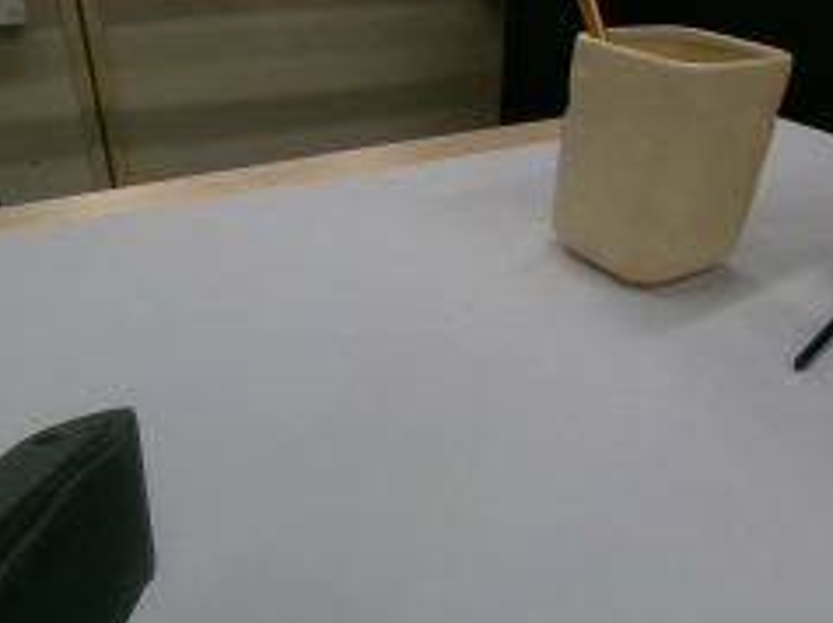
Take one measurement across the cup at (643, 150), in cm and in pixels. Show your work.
Actual span ≈ 10.1 cm
Edge pixels: (562, 130), (759, 179)
Apparent span = √((759 − 562)² + (179 − 130)²) = 203 px
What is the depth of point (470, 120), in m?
1.89
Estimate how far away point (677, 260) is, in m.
0.38
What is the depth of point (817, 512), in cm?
25.8
